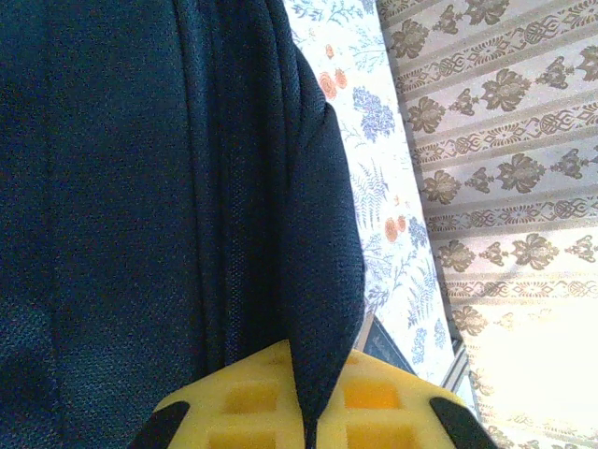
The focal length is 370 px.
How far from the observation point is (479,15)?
0.591 m

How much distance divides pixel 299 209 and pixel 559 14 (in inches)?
26.13

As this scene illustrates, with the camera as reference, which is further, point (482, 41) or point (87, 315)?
point (482, 41)

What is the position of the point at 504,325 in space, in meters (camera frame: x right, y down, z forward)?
(0.392, 0.194, 0.701)

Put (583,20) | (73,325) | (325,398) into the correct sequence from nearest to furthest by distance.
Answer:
(325,398) < (73,325) < (583,20)

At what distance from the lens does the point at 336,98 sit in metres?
0.499

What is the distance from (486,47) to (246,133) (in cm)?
64.9

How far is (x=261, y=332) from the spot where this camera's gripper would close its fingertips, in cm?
1.4

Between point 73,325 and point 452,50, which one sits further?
point 452,50

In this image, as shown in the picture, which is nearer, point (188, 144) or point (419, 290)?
point (188, 144)

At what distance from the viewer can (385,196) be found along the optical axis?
22.62 inches

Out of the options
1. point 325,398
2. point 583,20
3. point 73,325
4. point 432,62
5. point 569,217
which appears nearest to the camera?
point 325,398

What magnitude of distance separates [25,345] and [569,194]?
0.708 meters

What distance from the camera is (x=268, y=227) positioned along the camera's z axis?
0.098m

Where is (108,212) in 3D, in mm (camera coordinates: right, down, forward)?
(-50, -3, 93)

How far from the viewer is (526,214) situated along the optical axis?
62.7cm

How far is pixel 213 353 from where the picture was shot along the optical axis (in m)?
0.092

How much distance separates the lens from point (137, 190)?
9.7 cm

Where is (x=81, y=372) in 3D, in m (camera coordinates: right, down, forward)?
(-0.052, 0.035, 0.085)

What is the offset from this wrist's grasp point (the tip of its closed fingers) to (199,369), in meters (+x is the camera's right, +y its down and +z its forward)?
(-0.028, 0.002, -0.002)

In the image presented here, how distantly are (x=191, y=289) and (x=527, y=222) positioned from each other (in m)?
0.682

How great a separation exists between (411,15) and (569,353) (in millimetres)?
670

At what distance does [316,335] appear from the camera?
0.068 m

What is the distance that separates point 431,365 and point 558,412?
0.286 m

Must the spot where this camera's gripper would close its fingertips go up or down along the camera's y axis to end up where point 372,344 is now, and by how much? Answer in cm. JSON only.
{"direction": "down", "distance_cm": 12.4}

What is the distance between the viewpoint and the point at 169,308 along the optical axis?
0.092 m

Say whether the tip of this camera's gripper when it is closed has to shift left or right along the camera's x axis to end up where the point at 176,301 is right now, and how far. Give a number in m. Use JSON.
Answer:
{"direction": "left", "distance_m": 0.034}
